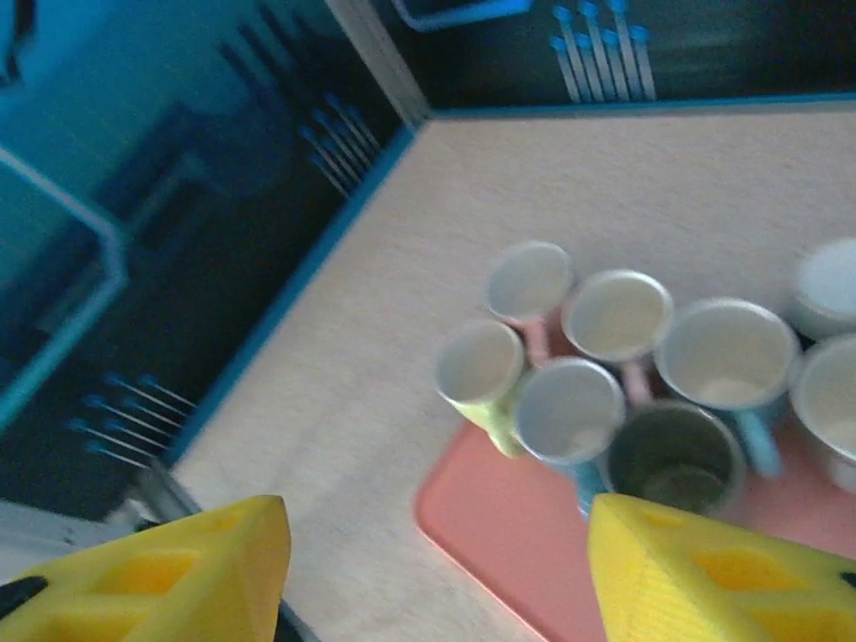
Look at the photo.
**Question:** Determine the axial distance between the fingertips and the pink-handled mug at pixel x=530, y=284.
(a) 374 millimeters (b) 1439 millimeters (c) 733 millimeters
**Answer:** (a) 374 millimeters

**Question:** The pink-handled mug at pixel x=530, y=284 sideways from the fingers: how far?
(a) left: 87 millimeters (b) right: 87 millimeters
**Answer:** (b) right: 87 millimeters

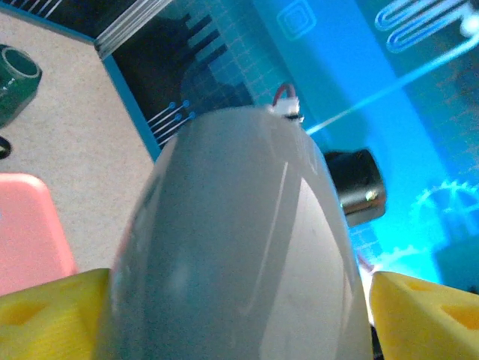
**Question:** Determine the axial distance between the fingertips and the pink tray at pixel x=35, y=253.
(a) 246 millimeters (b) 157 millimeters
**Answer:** (a) 246 millimeters

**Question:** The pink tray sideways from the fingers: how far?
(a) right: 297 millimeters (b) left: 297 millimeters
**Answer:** (b) left: 297 millimeters

